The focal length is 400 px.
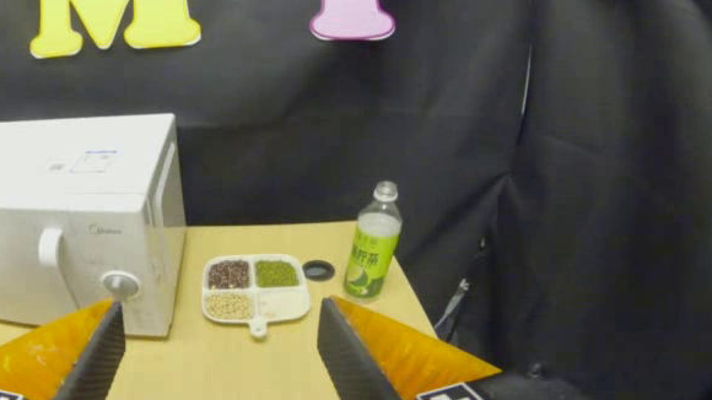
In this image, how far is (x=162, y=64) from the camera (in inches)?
25.53

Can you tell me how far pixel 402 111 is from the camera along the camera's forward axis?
85.1 cm

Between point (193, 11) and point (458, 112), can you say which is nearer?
point (193, 11)

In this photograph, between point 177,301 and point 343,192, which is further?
point 343,192

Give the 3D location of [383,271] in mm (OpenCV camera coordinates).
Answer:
(45, 118, 570)

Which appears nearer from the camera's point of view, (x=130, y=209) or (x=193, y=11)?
(x=130, y=209)

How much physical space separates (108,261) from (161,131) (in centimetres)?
25.7

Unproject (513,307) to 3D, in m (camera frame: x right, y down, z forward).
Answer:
(0.475, 0.342, 1.018)

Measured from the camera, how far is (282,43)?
708 mm

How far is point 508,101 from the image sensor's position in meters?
0.913

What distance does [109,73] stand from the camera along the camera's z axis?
2.022ft

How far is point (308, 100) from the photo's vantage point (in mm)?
778

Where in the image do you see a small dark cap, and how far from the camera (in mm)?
[318,270], 655 mm

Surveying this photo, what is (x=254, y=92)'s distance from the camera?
2.415 feet

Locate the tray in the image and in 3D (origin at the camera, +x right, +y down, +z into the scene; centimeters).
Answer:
[257, 288], at (-14.4, 15.8, 58.2)

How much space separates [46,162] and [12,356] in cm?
43.2

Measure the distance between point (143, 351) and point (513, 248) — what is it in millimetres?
918

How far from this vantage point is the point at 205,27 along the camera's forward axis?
644 mm

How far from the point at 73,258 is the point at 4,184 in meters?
0.138
